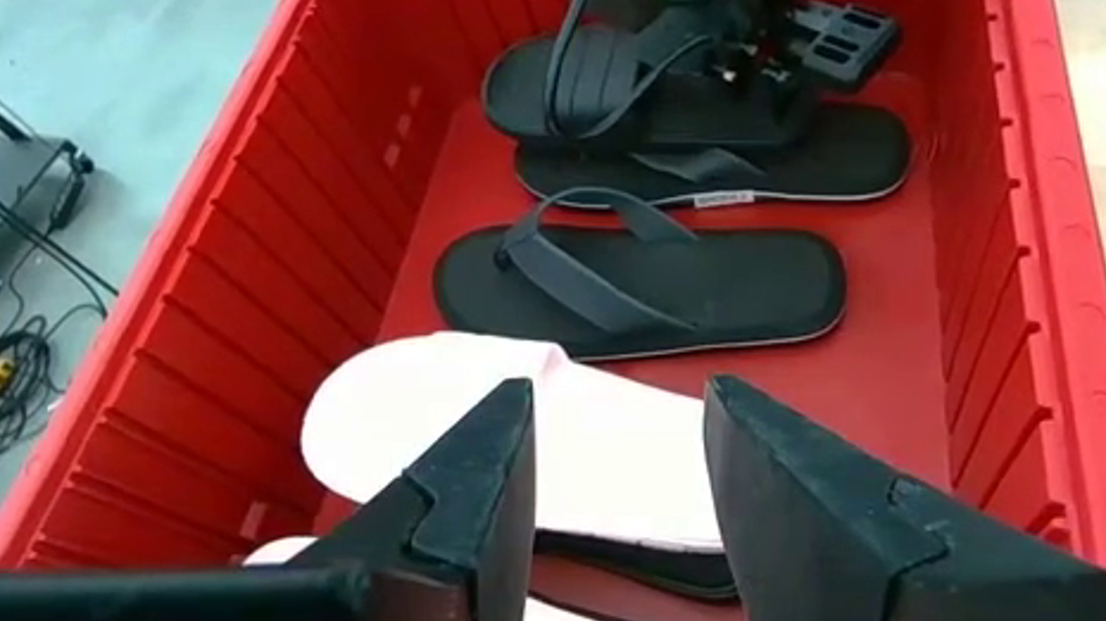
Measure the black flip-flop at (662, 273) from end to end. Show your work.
True size ~ 29.5 cm
Edges: (436, 273), (843, 273)
Size in pixels = 843 - 436 = 407 px
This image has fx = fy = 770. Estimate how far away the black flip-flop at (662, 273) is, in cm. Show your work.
Depth = focal length * true size / size in pixels = 770 * 29.5 / 407 = 55.8 cm
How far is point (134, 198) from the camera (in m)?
2.34
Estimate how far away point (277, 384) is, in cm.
50.1
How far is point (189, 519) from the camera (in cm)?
43.4
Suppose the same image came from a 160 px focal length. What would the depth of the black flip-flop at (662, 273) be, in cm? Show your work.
Depth = focal length * true size / size in pixels = 160 * 29.5 / 407 = 11.6 cm
